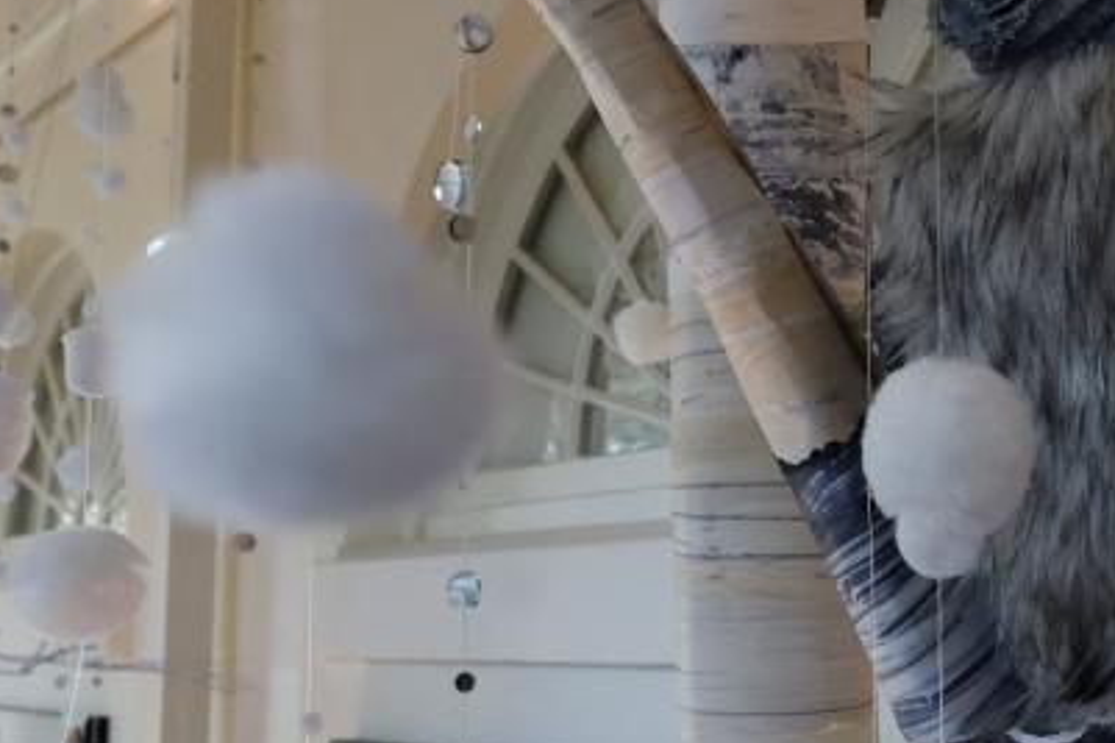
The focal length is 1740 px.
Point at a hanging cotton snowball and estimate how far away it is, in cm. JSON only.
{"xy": [296, 360], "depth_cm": 37.1}
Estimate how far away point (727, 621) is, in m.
0.765
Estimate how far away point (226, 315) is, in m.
0.374
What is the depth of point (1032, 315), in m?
0.624
